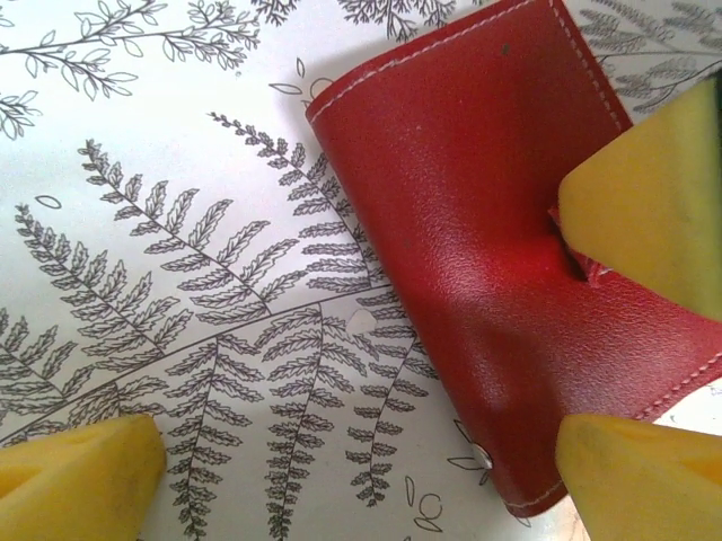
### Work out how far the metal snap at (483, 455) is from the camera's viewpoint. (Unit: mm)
99 millimetres

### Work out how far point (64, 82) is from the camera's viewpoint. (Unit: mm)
99 millimetres

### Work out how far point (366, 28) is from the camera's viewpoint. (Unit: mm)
114 millimetres

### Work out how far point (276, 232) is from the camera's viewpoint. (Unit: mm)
104 millimetres

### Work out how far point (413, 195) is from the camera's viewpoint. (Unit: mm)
96 millimetres

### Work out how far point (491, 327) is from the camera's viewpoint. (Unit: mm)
98 millimetres

